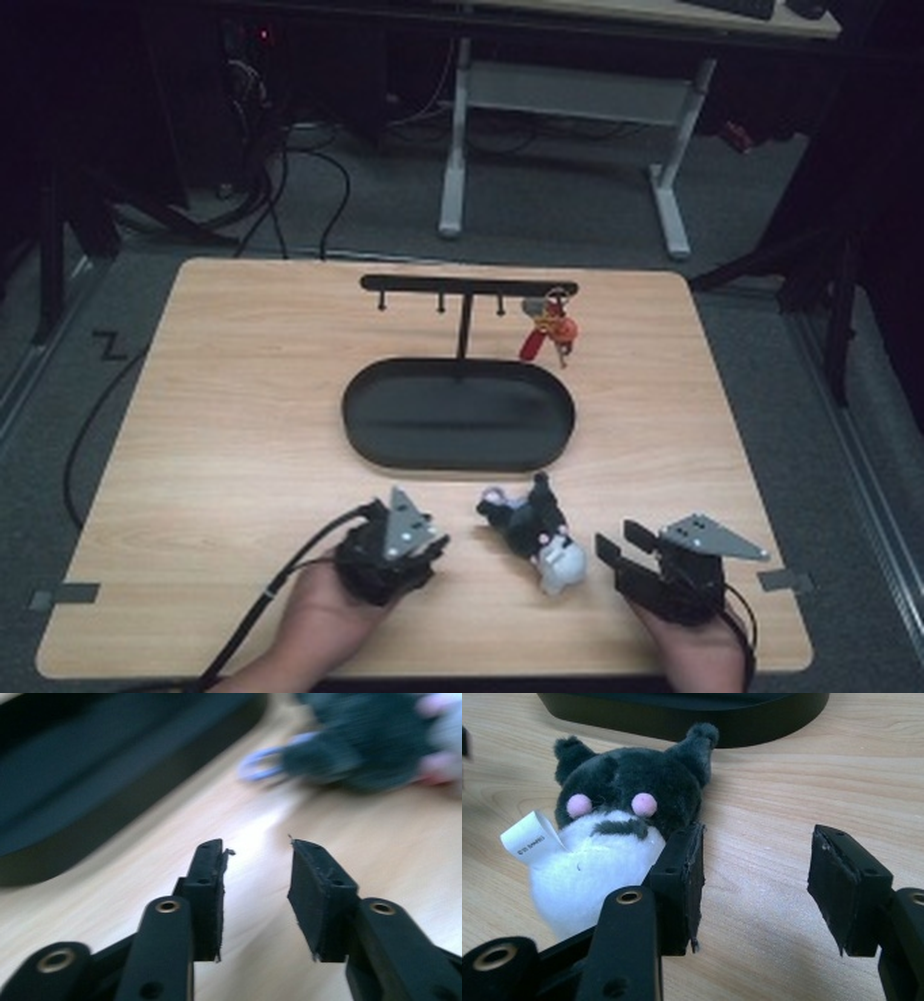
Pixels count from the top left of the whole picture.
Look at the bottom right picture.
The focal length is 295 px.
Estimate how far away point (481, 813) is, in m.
0.207
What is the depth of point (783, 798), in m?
0.175
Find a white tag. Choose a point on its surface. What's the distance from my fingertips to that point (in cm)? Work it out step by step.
Where the fingertips would meet: pixel (756, 860), depth ≈ 11.2 cm
White tag: pixel (531, 839), depth ≈ 9.7 cm
Forward = object depth - fingertip depth = 9.7 - 11.2 = -1.5 cm
Right of the fingertips ≈ -7.6 cm
Down from the fingertips ≈ -0.8 cm
Straight-line distance = √(forward² + right² + down²) = √((-1.5)² + (-7.6)² + (-0.8)²) = 7.8 cm
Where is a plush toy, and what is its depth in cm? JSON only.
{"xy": [617, 821], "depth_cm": 11.6}
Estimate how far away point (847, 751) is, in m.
0.192
